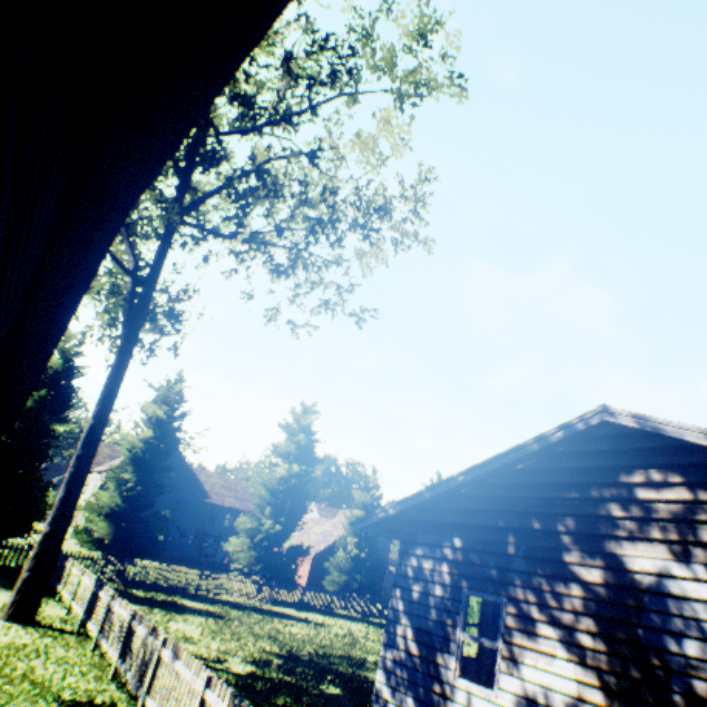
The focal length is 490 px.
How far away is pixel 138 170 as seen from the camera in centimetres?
383

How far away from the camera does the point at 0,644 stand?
40.5 feet

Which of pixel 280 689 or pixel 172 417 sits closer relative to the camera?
pixel 280 689

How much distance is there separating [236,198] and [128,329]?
5865mm

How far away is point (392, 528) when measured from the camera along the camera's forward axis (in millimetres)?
11527

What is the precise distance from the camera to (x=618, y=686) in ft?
21.1

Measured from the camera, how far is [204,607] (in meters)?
24.7

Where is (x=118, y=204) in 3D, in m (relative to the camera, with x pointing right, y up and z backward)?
(-2.41, 1.52, -5.44)

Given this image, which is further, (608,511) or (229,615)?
(229,615)

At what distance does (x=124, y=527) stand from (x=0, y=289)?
96.5 ft

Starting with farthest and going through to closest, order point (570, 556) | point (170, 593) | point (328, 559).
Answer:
point (328, 559) > point (170, 593) > point (570, 556)

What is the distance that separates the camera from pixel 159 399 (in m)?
33.1

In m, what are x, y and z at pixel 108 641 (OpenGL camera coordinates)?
(-6.01, -7.20, -12.54)

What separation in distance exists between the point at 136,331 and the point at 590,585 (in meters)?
15.8

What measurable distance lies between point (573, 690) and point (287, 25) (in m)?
18.4

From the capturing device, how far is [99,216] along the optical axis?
6048 millimetres

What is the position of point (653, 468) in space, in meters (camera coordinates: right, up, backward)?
(4.70, -1.81, -7.26)

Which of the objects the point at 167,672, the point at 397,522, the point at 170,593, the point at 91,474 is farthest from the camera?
the point at 91,474

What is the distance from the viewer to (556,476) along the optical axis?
8577 millimetres

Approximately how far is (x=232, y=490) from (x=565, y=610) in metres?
67.2

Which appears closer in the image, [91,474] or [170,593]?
[170,593]

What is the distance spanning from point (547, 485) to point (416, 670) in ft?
14.8

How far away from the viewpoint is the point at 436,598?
966cm
